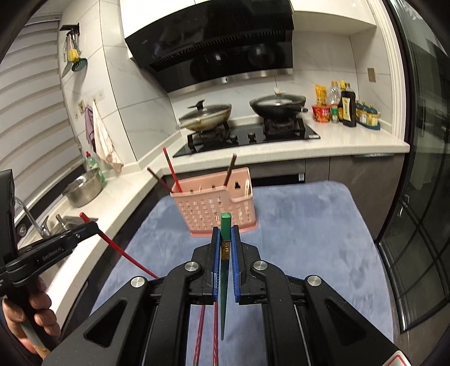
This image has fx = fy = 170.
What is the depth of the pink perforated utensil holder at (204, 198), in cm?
41.5
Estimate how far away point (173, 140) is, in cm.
118.8
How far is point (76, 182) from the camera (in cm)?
74.8
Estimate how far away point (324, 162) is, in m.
0.680
